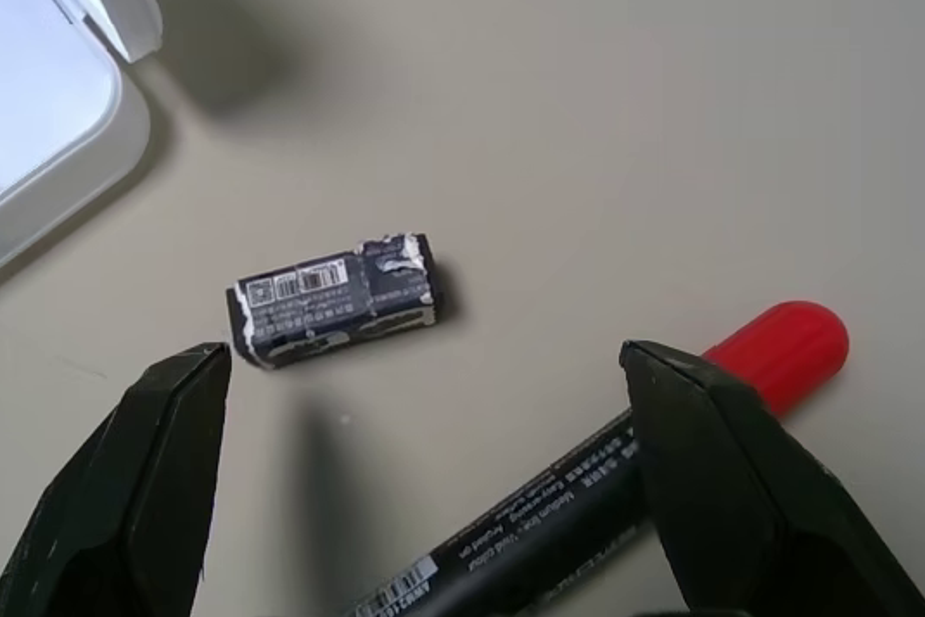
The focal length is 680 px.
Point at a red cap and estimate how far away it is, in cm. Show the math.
Location: (785, 353)
Endpoints: (757, 318), (812, 391)
Size in pixels = √((812 − 757)² + (391 − 318)²) = 91 px
Actual size ≈ 1.7 cm
Depth = focal length × actual size / size in pixels = 680 × 1.7 / 91 = 12.7 cm
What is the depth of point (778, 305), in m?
0.131
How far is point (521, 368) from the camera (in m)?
0.136
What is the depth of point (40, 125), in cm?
16.6
